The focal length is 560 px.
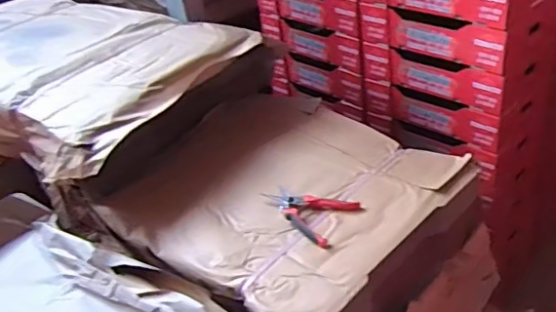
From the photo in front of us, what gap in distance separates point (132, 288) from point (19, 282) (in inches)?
8.43

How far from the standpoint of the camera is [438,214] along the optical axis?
0.997m

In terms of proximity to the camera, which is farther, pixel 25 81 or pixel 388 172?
pixel 25 81

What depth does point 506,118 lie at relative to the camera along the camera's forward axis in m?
1.248

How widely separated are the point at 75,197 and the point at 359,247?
534 millimetres

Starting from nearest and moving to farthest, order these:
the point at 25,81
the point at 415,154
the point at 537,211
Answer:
the point at 415,154 → the point at 25,81 → the point at 537,211

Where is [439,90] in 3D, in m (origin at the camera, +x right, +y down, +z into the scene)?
(0.395, -0.161, 1.328)

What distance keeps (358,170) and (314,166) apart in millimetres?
88

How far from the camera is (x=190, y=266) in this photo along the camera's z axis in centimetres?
94.3

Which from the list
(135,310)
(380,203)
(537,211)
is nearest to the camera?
(135,310)

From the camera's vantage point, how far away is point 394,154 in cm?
112.8

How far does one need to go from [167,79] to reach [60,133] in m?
0.231

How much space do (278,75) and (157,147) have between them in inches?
25.61

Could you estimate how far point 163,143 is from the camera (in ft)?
4.011

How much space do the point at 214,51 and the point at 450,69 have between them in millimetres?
544

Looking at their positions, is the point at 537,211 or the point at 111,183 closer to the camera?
the point at 111,183

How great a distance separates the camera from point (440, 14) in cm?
121.2

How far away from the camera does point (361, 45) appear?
1.425 meters

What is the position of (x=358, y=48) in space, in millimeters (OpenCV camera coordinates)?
(213, -281, 1453)

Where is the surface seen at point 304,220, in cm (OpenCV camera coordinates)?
(5.1, 11.4, 99.2)

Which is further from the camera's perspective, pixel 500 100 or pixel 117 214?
pixel 500 100

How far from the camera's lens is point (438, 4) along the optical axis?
1220 mm

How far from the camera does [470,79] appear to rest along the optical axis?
4.088 ft
